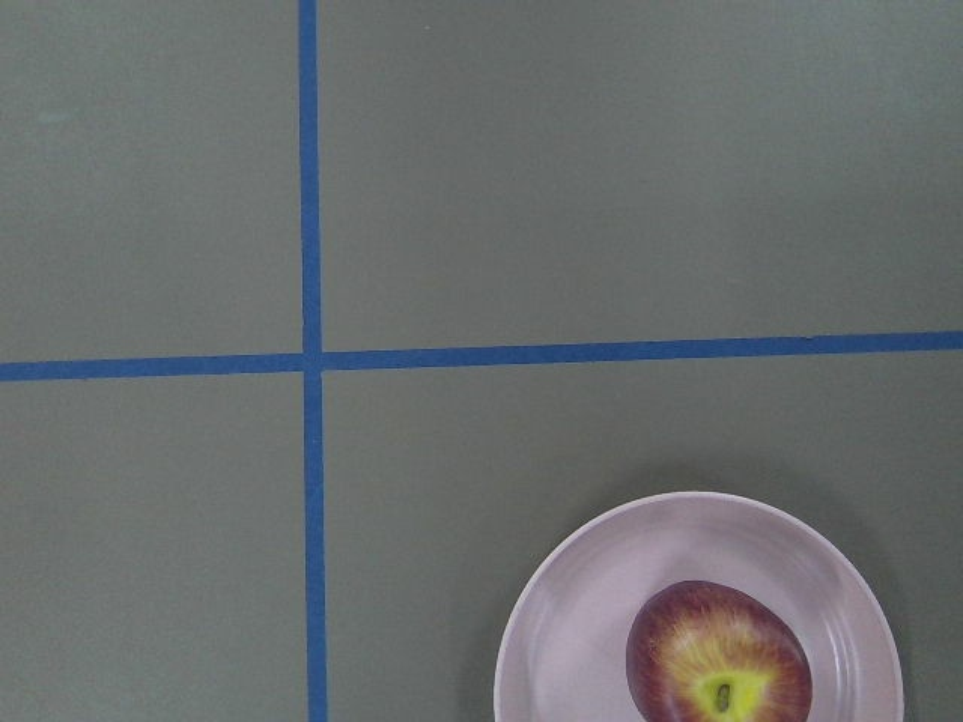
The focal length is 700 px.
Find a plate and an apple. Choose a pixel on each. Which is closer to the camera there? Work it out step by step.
Plate: pixel (560, 673), depth ≈ 36.4 cm
Apple: pixel (710, 658), depth ≈ 29.7 cm
Comparison: 29.7 < 36.4
Closer to the camera: apple
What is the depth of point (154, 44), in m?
0.39
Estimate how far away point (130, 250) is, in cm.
38.5
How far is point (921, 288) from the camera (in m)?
0.38
